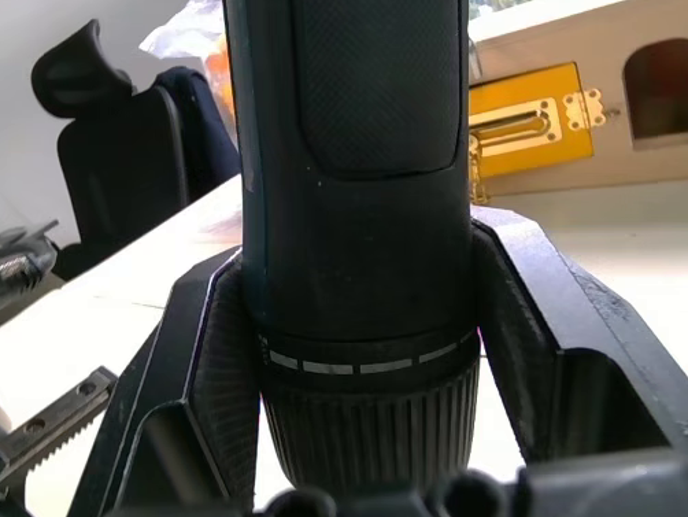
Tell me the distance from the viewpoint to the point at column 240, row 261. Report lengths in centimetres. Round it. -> about 9 centimetres
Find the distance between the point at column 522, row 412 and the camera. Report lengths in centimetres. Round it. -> about 7 centimetres
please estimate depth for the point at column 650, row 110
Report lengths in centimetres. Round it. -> about 34 centimetres
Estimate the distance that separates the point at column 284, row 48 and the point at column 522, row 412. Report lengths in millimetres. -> about 54 millimetres
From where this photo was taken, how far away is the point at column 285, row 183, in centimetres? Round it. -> about 7 centimetres
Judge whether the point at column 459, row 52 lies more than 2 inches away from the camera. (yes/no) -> yes
